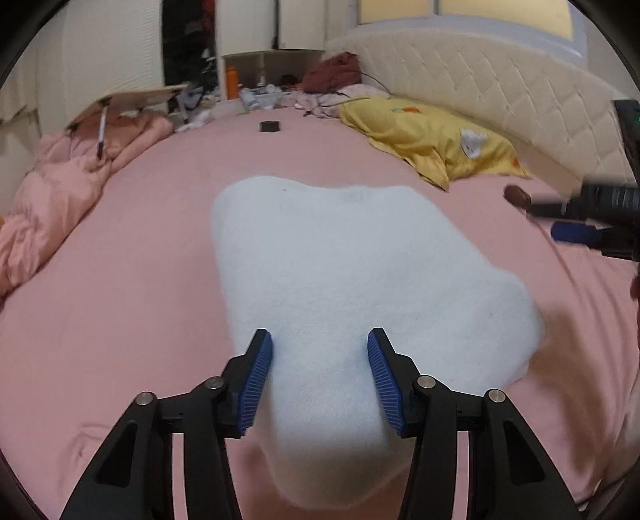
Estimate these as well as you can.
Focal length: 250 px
1. distance from camera to point (474, 220)? I need it in centimeters. A rough figure will do. Return JSON.
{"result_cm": 34}
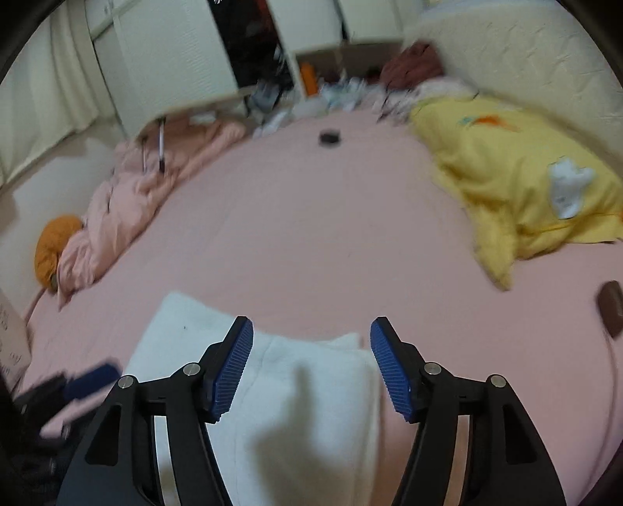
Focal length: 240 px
2. distance from camera to point (476, 151)? I need it in centimeters. A rough figure will do. Return JSON.
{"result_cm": 26}
